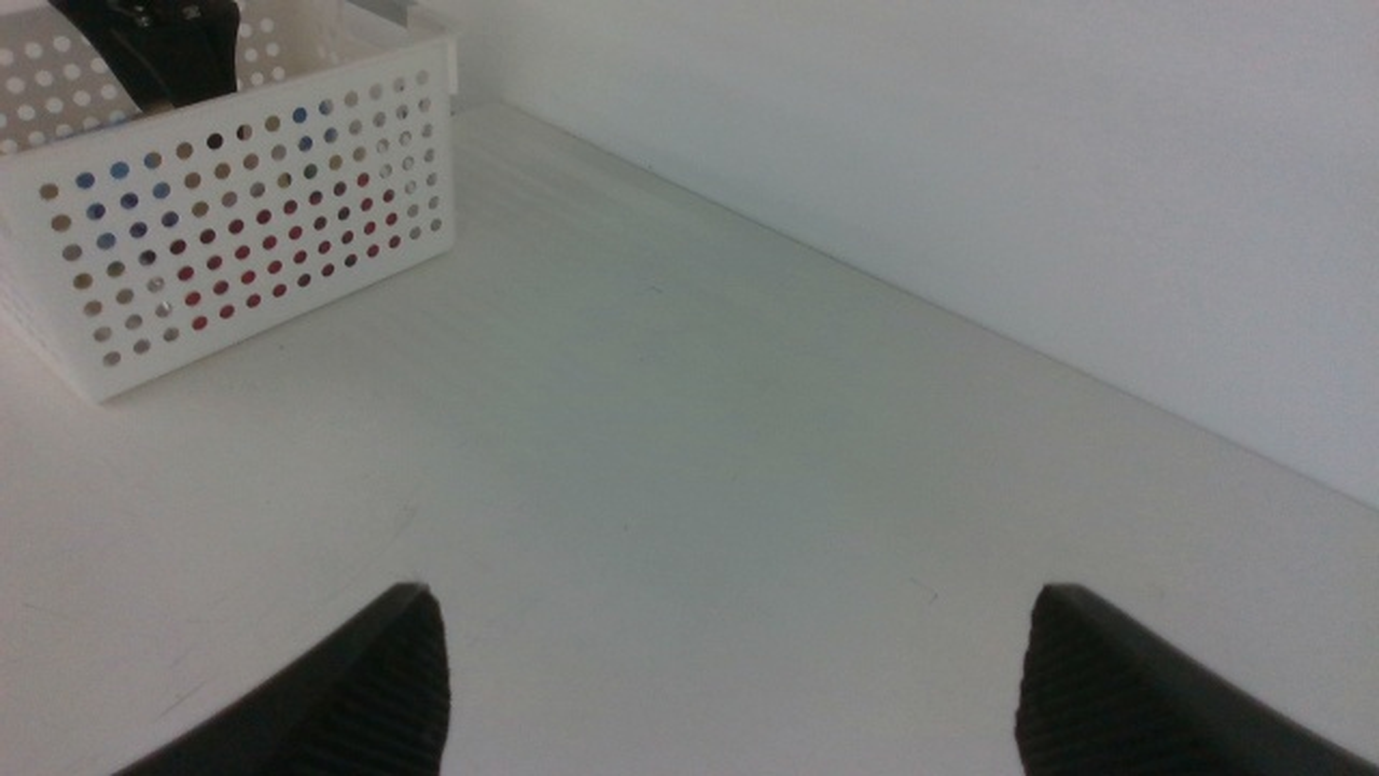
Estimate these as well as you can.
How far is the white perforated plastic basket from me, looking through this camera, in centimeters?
47.2

